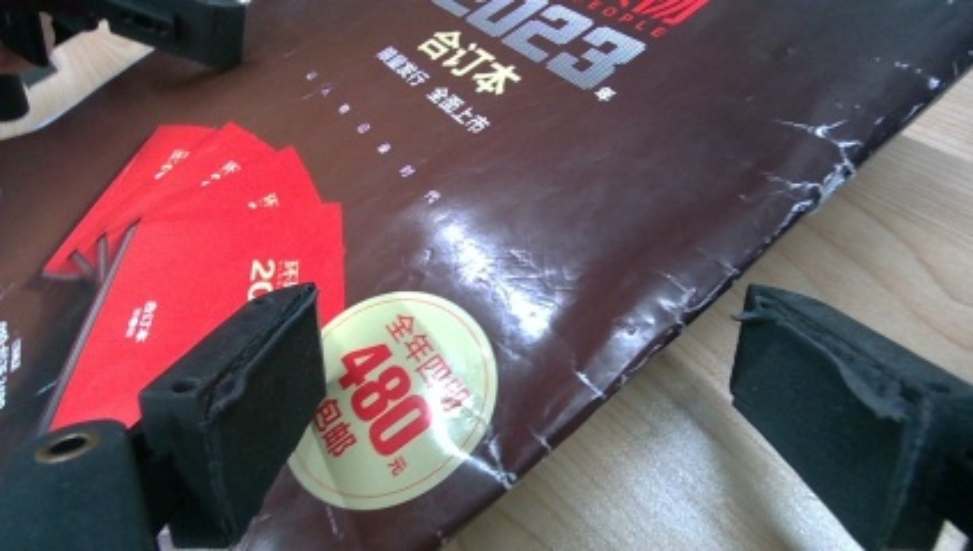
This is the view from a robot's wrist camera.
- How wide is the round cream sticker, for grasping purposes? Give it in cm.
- 2.9 centimetres.
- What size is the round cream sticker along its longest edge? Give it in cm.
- 4.2 centimetres.
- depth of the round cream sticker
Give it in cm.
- 9.2 centimetres.
